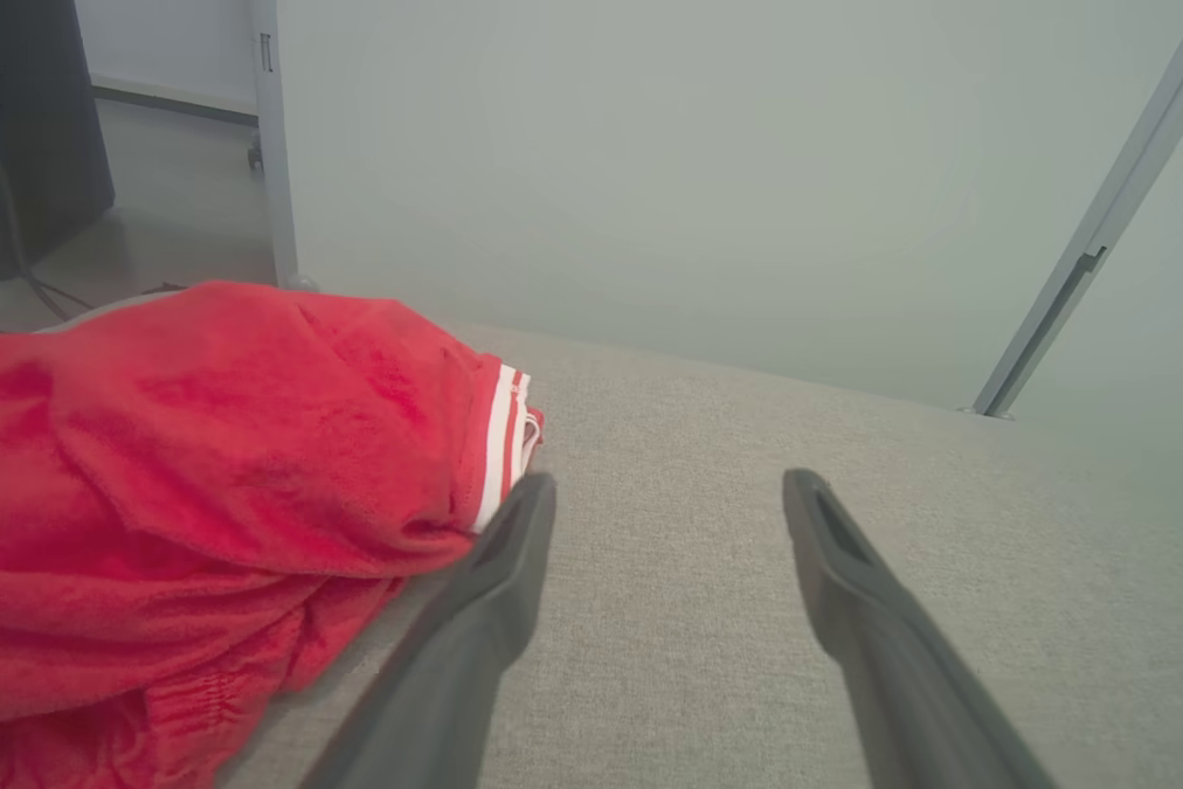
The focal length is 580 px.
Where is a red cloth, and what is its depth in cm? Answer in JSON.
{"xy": [213, 459], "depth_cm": 15.1}
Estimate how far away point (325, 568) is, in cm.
16.9
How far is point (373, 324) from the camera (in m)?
0.211
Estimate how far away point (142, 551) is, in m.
0.146
